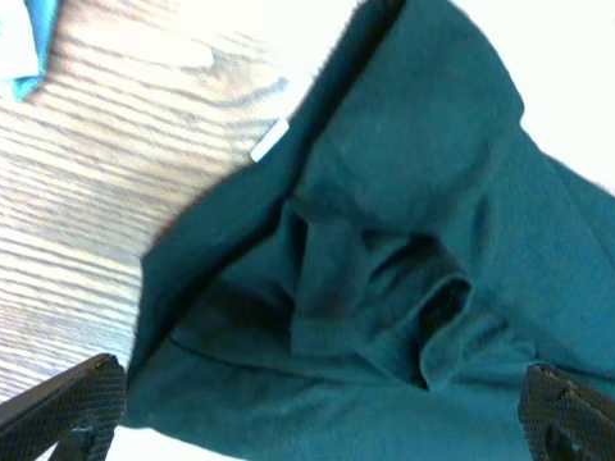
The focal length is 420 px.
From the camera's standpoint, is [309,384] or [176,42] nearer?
[176,42]

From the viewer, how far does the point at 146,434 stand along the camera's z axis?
248 mm

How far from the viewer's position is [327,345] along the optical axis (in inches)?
8.92

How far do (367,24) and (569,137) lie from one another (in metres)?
0.131

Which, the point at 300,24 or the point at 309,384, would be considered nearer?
the point at 300,24

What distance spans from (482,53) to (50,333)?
28.1cm

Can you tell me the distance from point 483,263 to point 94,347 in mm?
225

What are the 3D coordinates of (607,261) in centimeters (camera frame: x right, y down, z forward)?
(18.0, 1.9, 23.9)

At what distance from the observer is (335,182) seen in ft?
0.740

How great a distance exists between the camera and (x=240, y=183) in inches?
8.88

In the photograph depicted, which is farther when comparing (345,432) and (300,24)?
(345,432)

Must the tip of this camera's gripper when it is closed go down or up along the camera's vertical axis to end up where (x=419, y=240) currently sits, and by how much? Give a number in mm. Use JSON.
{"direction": "up", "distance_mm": 28}

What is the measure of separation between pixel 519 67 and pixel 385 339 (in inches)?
6.57

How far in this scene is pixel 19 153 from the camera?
0.220 m

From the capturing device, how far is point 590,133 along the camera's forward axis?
23.0cm

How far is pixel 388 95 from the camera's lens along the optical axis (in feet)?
0.719

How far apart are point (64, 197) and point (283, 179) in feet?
0.380

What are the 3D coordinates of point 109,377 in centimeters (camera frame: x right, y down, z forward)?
(-4.3, 3.2, 9.2)

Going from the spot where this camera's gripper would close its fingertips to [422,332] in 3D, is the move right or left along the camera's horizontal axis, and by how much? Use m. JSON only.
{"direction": "right", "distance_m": 0.061}

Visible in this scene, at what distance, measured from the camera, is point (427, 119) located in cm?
22.1

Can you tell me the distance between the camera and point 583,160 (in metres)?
0.232

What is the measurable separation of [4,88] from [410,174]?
19.7 cm

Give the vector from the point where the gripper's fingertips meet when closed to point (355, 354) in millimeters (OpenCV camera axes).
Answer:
(24, 35, 138)

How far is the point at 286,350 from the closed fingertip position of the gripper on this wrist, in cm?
14.4

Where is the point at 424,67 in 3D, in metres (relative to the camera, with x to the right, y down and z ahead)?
(0.063, -0.087, 0.218)
